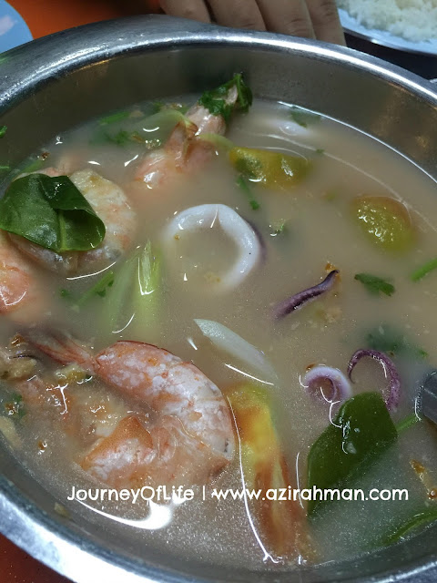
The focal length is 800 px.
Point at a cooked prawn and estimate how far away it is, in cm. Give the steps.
Position in the image: (174, 407)
Edges: (35, 338), (216, 473)
Apparent span = sqrt((216 - 35)**2 + (473 - 338)**2) = 226 px
Actual span ~ 7.9 cm
Depth = focal length * actual span / apparent span = 800 * 7.9 / 226 = 28.0 cm
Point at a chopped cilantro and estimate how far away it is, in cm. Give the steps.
Position in the image: (392, 342)
Edges: (368, 333), (427, 354)
Apparent span = sqrt((427 - 368)**2 + (354 - 333)**2) = 63 px
Actual span ~ 2.6 cm
Depth = focal length * actual span / apparent span = 800 * 2.6 / 63 = 33.0 cm
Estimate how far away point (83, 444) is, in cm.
28.4
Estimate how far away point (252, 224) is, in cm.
35.5
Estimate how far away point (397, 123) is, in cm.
39.9
